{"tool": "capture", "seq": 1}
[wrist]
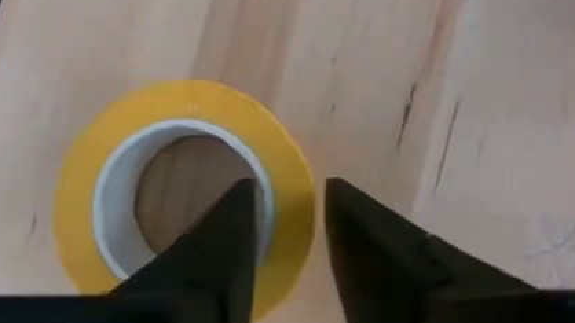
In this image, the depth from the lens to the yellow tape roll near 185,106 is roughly 0.098 metres.
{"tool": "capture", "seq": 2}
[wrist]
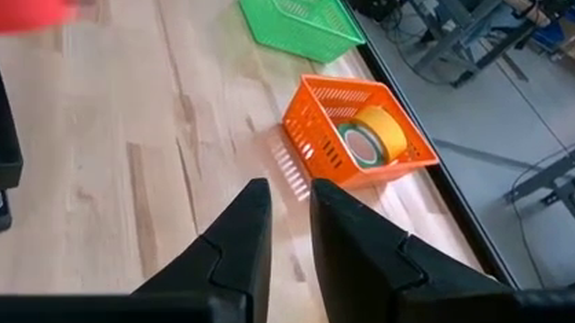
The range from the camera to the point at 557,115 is 4.454 metres.
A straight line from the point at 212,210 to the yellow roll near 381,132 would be 0.214 metres long.
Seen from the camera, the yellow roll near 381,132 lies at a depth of 0.470 metres.
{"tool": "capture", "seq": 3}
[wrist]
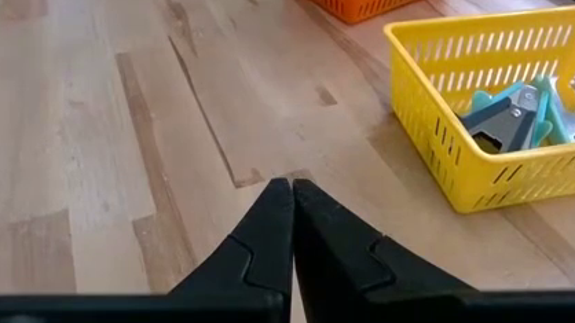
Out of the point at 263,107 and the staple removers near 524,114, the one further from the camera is the point at 263,107.
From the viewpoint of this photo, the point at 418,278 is 0.063 metres away.
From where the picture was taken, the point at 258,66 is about 0.325 metres away.
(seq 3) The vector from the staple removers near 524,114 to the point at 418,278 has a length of 0.218 metres.
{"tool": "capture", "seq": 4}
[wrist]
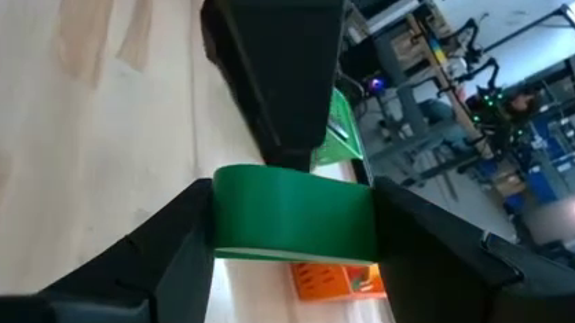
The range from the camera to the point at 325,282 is 0.405 metres.
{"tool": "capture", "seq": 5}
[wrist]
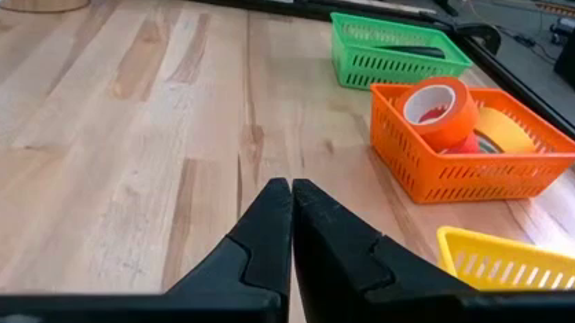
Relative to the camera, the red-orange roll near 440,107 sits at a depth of 0.370 metres.
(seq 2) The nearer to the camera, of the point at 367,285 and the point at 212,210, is the point at 367,285.
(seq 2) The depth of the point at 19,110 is 0.284 metres.
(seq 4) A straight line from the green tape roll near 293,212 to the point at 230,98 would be 0.407 metres long.
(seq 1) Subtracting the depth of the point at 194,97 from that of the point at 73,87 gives 0.028 metres.
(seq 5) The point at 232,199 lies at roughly 0.331 metres from the camera.
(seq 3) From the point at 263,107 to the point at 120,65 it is 0.115 metres.
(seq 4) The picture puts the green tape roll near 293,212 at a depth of 0.090 metres.
